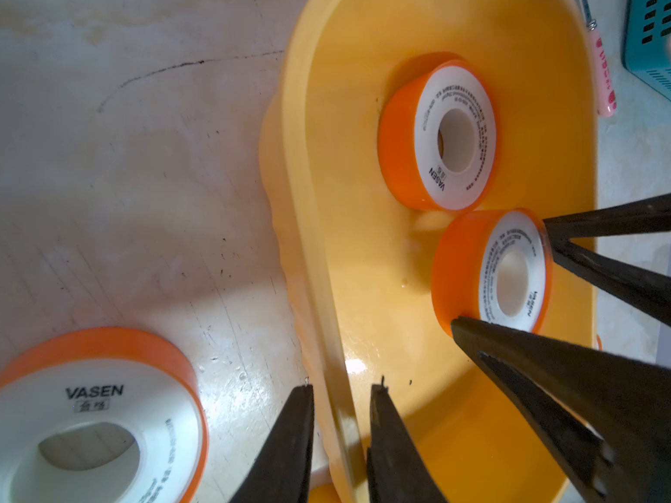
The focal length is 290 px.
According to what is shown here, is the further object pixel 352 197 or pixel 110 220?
pixel 352 197

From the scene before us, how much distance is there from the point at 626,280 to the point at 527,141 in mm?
83

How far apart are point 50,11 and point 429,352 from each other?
0.729 ft

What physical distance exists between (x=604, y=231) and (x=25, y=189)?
0.754 feet

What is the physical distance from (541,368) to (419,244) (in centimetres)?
8.7

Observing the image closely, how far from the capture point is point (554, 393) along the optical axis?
0.096 m

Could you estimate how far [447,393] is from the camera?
0.205 meters

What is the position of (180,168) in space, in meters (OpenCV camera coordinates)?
(-0.059, -0.029, 0.109)

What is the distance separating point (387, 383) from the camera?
0.573 ft

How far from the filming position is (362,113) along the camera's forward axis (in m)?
0.142

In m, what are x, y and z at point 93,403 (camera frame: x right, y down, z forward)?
(-0.072, 0.042, 0.088)

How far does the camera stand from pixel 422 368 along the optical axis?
18.9 centimetres

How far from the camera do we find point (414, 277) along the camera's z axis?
6.88 inches

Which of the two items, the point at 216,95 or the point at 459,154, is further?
the point at 459,154

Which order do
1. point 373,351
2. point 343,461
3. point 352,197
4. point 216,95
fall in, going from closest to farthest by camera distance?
point 343,461
point 216,95
point 352,197
point 373,351

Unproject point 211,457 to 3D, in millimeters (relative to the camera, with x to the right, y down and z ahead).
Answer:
(-54, 85, 131)

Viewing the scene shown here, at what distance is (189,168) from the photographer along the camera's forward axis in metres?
0.110

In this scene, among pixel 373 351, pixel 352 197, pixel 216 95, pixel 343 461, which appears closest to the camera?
pixel 343 461

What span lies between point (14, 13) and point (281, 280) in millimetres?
117

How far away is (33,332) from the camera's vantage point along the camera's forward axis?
9.5 centimetres

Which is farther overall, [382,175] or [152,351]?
[382,175]

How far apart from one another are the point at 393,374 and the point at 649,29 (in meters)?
0.396

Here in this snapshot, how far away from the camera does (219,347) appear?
12.6cm
